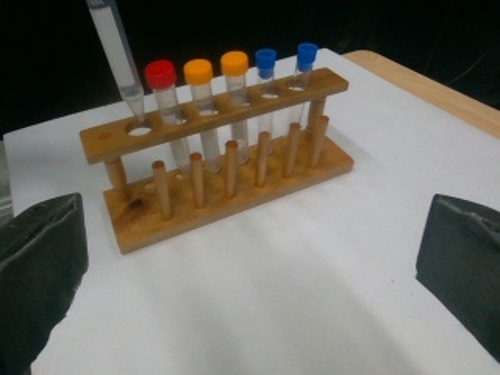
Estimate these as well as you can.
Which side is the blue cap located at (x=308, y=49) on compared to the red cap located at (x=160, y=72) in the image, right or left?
Right
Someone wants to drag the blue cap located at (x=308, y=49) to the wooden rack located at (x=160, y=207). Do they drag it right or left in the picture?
Left
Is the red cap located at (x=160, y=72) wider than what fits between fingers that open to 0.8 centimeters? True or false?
True
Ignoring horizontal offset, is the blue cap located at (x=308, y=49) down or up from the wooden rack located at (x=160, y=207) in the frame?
Up
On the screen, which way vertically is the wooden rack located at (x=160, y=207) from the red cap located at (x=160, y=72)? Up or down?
Down
